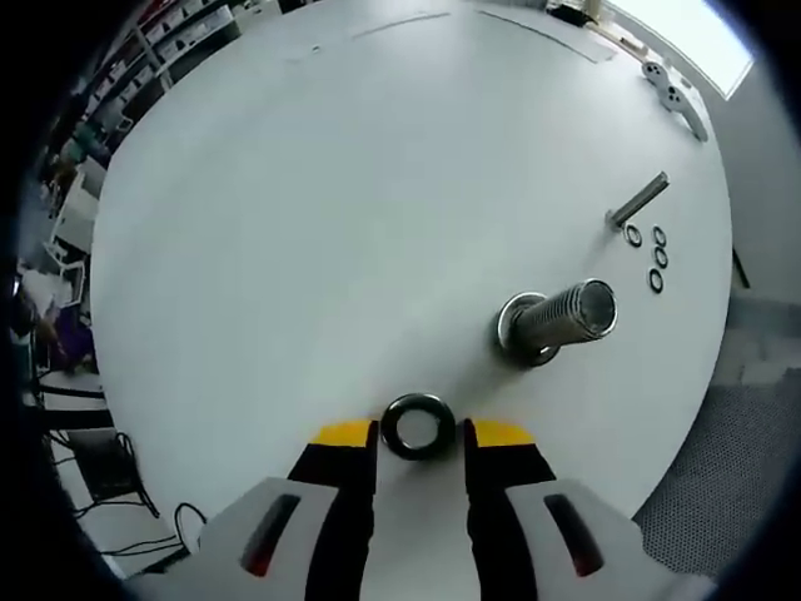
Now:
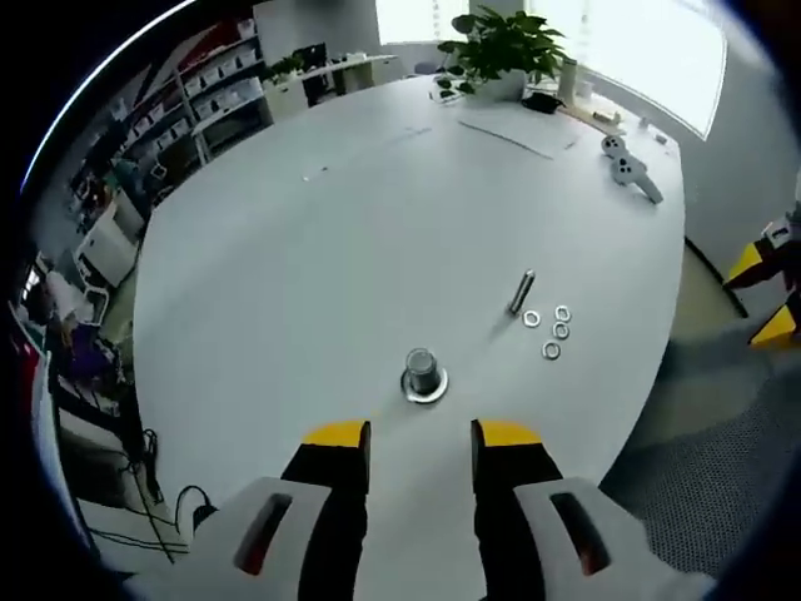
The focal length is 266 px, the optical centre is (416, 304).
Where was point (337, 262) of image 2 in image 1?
[344, 136]
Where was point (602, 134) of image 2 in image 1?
[636, 59]
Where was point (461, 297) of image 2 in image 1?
[548, 191]
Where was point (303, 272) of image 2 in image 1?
[290, 156]
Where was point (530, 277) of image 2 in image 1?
[662, 180]
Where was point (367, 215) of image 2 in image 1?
[385, 82]
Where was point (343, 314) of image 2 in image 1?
[364, 211]
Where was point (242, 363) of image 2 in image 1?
[202, 316]
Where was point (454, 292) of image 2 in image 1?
[538, 183]
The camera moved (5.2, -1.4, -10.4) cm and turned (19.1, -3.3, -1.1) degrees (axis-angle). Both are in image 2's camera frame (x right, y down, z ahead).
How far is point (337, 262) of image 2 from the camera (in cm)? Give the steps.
Match in image 1: (344, 136)
Lens distortion: too large to triangulate
Depth ≈ 29.9 cm
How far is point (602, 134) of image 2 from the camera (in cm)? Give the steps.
Match in image 1: (636, 59)
Lens distortion: too large to triangulate
Depth ≈ 54.2 cm
